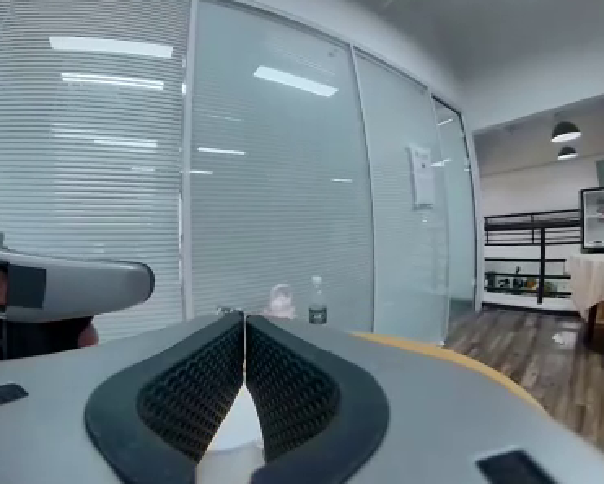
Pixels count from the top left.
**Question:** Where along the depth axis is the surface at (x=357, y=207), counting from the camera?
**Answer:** 140 cm.

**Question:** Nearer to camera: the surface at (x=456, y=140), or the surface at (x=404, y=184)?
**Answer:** The surface at (x=404, y=184).

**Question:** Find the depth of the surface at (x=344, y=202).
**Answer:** 134 cm.

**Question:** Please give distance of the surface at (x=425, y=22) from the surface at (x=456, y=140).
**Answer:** 149 cm.

